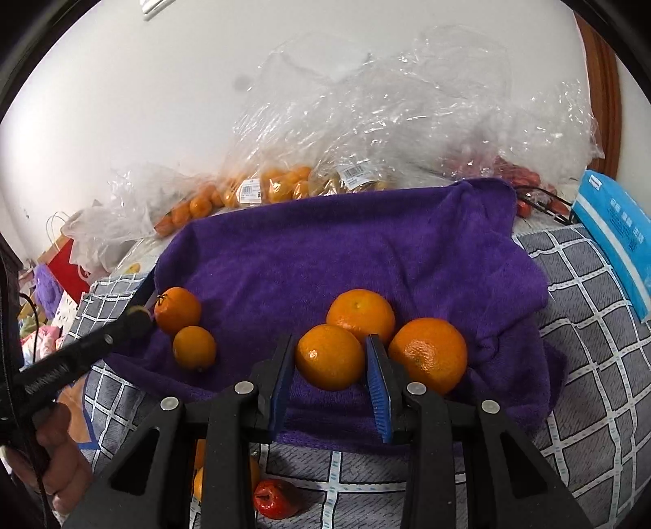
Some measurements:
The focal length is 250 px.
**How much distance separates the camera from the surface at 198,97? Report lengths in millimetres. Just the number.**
322

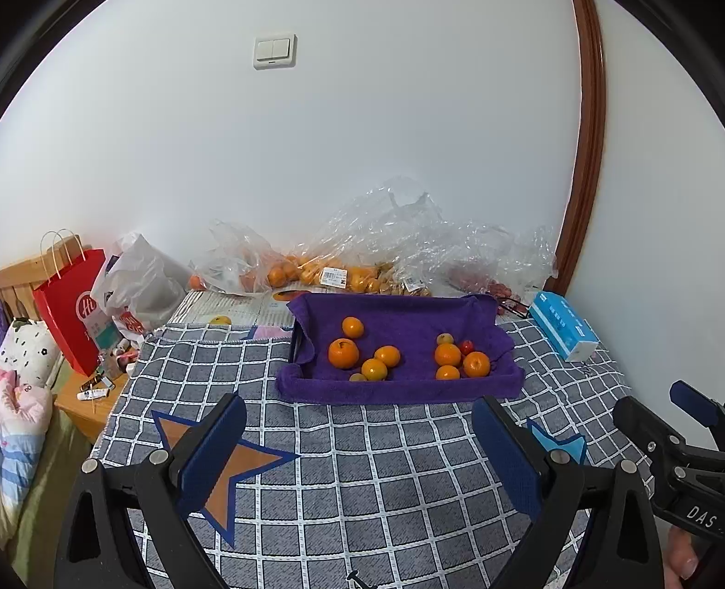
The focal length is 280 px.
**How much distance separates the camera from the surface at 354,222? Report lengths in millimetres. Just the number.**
561

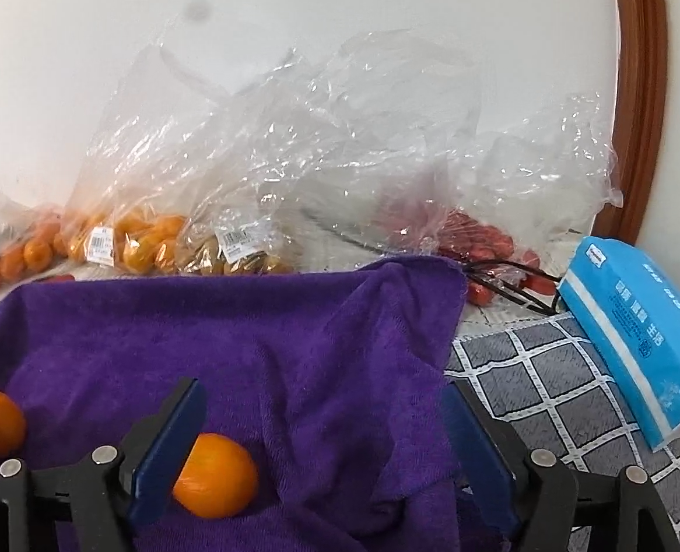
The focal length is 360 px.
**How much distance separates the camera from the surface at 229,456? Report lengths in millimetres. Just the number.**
135

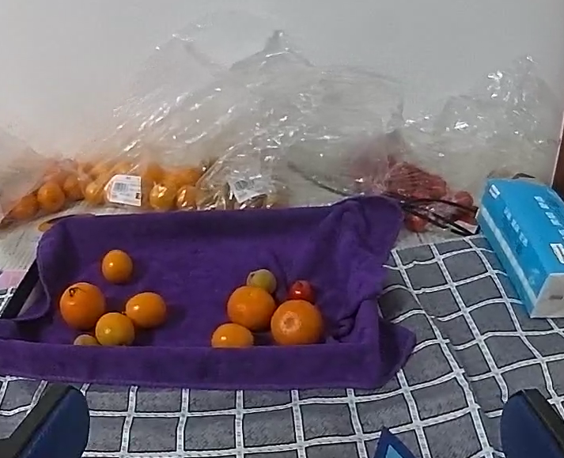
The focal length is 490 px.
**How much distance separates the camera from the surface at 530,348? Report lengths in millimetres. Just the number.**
361

